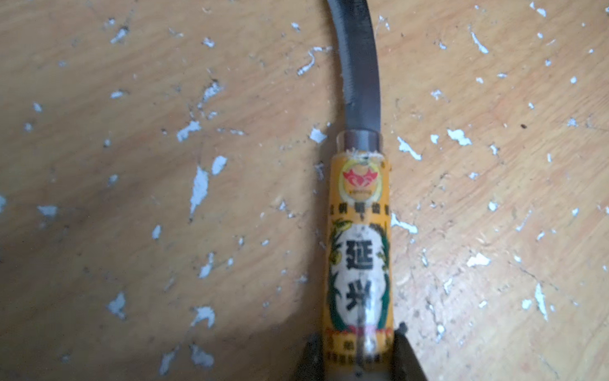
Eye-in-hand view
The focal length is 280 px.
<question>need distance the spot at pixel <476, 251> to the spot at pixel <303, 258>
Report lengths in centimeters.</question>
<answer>7.1 cm</answer>
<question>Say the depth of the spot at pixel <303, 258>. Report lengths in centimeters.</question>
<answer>10.3 cm</answer>
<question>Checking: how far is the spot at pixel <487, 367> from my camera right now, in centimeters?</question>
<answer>10.0 cm</answer>
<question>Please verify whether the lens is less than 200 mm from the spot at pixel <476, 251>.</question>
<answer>Yes</answer>
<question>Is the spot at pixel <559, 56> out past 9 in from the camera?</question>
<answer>No</answer>
